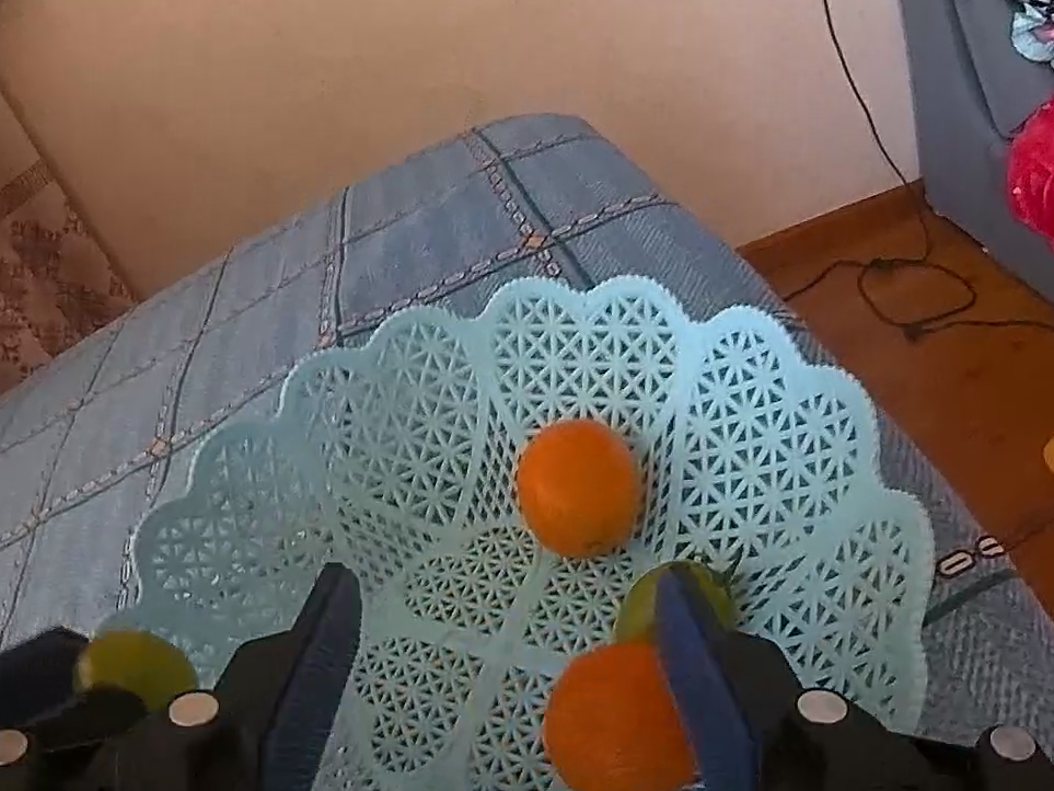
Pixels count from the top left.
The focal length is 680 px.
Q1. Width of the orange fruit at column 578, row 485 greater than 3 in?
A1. No

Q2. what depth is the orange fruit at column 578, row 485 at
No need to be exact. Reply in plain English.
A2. Relative to the camera, the orange fruit at column 578, row 485 sits at a depth of 7 in.

